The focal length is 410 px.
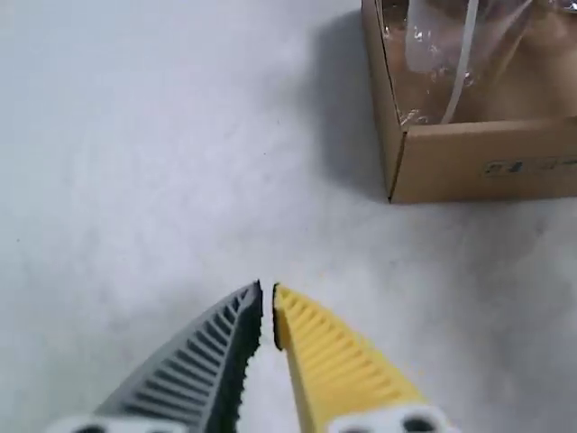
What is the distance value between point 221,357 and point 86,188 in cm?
17.5

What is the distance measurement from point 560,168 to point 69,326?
23.2cm

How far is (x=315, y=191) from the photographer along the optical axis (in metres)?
0.213

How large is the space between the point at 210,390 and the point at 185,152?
0.571 feet

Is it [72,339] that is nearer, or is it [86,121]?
[72,339]

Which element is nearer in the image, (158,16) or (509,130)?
(509,130)

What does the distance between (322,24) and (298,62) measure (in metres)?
0.039

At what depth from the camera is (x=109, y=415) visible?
0.076 m

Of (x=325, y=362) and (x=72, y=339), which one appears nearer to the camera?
(x=325, y=362)

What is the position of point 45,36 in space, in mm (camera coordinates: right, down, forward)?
(-185, -138, 308)

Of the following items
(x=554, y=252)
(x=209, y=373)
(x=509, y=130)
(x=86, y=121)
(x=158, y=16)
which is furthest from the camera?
(x=158, y=16)

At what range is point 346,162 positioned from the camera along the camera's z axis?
21.9 centimetres

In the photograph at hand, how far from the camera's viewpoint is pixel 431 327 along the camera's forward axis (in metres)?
0.173

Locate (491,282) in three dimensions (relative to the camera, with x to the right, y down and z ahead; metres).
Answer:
(0.088, 0.028, 0.179)

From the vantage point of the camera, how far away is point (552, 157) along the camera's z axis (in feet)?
0.556

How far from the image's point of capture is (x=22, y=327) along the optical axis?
0.194 m

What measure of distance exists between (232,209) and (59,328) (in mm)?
98

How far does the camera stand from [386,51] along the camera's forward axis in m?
0.204

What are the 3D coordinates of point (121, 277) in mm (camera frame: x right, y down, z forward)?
(-83, 29, 201)

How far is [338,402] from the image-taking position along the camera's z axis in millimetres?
83

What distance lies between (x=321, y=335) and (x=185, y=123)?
0.182 meters

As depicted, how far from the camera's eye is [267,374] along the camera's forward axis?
17.1cm

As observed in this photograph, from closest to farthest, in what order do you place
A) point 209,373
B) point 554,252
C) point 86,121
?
point 209,373
point 554,252
point 86,121
